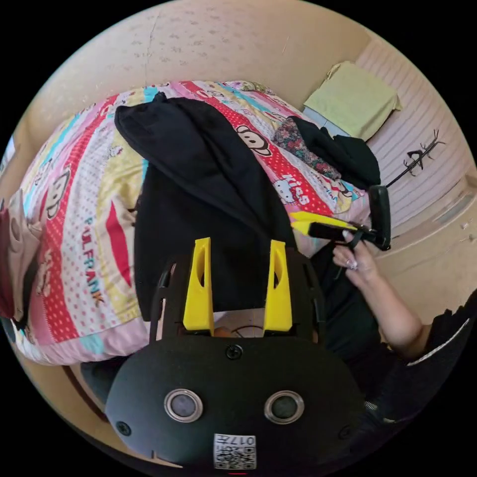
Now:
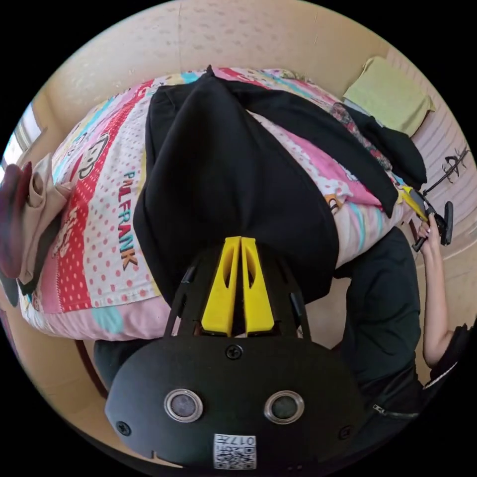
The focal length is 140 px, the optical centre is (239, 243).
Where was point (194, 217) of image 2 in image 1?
[139, 263]
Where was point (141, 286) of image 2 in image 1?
[111, 318]
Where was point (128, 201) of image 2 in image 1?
[91, 250]
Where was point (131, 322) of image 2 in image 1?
[110, 344]
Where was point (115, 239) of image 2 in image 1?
[84, 283]
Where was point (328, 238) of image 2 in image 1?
[250, 266]
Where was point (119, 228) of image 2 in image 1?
[86, 274]
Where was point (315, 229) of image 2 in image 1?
[237, 261]
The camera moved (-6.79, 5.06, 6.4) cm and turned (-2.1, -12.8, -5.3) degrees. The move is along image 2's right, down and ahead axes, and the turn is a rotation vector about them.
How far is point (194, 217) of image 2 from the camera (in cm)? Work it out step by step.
Same point in image 1: (139, 263)
Lens distortion: too large to triangulate
Estimated depth: about 19.1 cm
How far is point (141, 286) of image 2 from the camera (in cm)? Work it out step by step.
Same point in image 1: (111, 318)
Lens distortion: too large to triangulate
Estimated depth: about 16.6 cm
